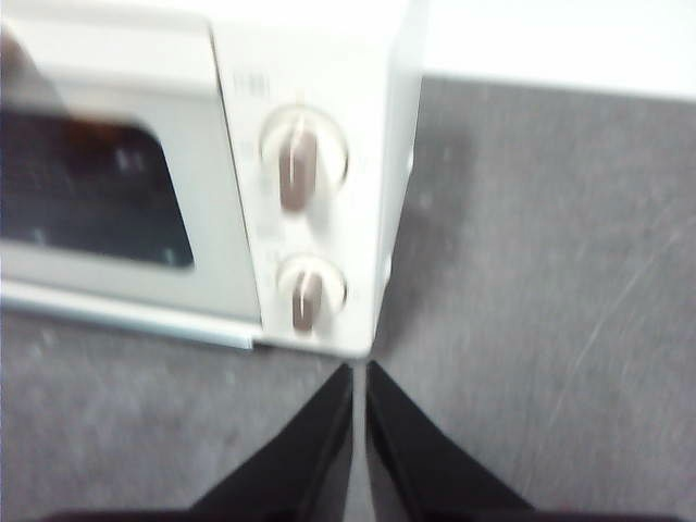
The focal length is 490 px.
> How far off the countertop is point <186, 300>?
around 4.6 cm
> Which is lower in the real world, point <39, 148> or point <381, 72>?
point <39, 148>
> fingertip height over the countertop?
around 15.7 cm
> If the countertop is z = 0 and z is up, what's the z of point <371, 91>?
around 18.6 cm
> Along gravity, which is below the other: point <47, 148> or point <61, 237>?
point <61, 237>
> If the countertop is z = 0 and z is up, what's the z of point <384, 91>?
around 18.6 cm
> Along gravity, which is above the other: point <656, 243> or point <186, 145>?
point <186, 145>
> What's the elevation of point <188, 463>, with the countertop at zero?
around 0.0 cm
